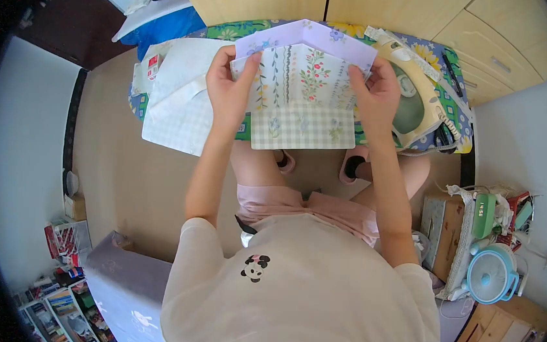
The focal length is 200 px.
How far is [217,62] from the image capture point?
21.4cm

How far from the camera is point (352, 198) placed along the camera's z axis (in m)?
0.564

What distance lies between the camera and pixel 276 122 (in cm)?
38.0

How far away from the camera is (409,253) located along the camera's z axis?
257 mm

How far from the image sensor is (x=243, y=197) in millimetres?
515

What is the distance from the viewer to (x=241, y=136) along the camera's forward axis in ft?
1.269

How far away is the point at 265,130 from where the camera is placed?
382 millimetres

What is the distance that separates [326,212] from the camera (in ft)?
1.681

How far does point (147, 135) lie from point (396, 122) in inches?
21.26

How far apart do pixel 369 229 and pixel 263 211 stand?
0.948 ft

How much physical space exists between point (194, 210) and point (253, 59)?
0.258 metres

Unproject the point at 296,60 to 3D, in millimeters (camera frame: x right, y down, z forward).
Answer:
(32, -162, 261)

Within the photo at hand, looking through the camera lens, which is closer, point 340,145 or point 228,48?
point 228,48

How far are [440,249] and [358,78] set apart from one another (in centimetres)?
82.8

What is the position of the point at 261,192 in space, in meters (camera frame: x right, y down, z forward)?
(-0.030, 0.052, 0.495)

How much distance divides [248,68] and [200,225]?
26.3 centimetres

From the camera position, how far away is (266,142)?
0.384 metres

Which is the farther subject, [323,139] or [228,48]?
[323,139]

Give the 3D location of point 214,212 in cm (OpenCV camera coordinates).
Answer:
(-10.5, 7.4, 33.9)

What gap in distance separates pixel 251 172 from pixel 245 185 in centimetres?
4.1
